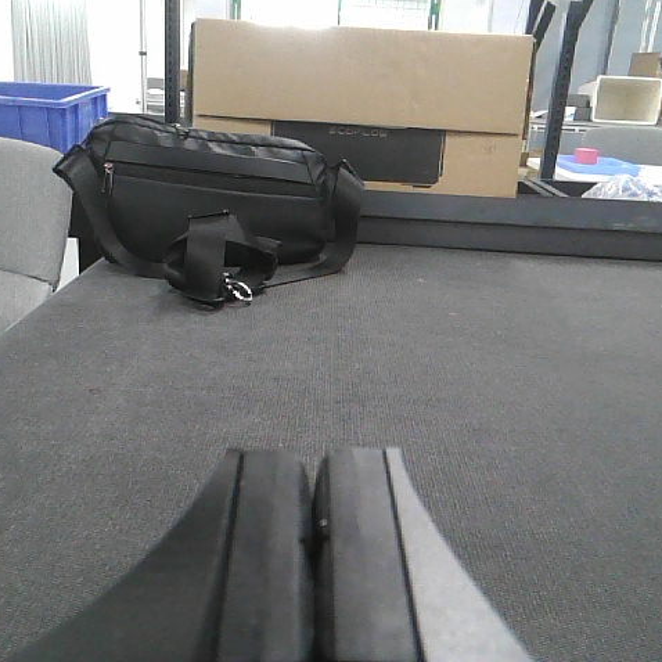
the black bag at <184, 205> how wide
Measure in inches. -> It's about 12.6 in across.
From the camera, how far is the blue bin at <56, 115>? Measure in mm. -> The blue bin at <56, 115> sits about 1425 mm away.
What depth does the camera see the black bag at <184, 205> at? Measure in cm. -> It's 77.7 cm away.
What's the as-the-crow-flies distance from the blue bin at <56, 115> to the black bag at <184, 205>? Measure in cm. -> Around 79.7 cm.
